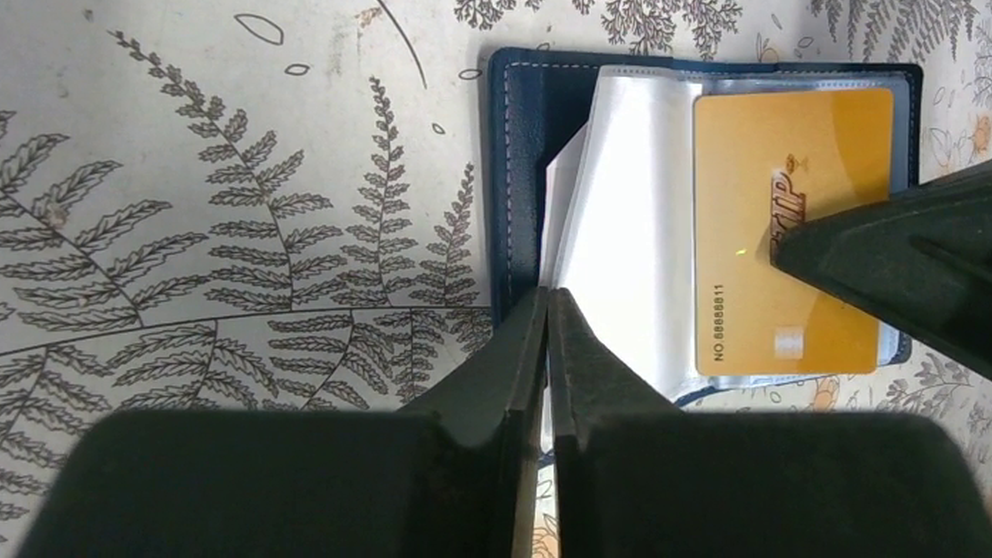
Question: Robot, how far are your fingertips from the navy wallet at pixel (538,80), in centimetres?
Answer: The gap is 5.3cm.

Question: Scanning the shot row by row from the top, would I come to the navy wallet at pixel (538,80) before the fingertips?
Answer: Yes.

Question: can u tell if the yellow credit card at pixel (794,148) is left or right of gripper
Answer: The answer is right.

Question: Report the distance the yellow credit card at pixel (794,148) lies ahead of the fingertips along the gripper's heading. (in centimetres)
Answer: 4.6cm or so.

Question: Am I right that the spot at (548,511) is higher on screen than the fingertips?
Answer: No.

